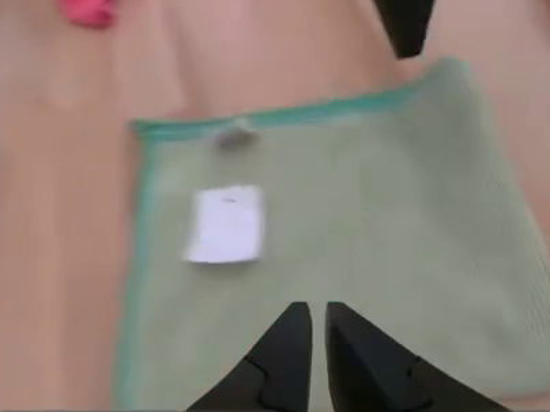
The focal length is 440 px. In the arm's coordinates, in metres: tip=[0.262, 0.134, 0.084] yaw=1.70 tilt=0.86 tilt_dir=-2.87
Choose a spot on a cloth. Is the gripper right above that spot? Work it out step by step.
Cloth: at (403, 238)
Spot straight below the gripper: (344, 389)
Gap right in the picture ≈ 0.035 m
Gap up in the picture ≈ 0.073 m
Picture right, in the arm's axes = (cos(yaw), sin(yaw)) = (cos(1.70), sin(1.70)) = (-0.129, 0.992)
Picture up, in the arm's axes = (-sin(yaw), cos(yaw)) = (-0.992, -0.129)
Move = gap right · picture right + gap up · picture up = 0.035 · (-0.129, 0.992) + 0.073 · (-0.992, -0.129) = (-0.077, 0.025) m
Goal = tip + move = (0.262, 0.134) + (-0.077, 0.025) = (0.185, 0.159) m
Length of the move = √((-0.077)² + 0.025²) = 0.081 m
Lined up (within 0.02 m)? 0.081 ≥ 0.02, so no
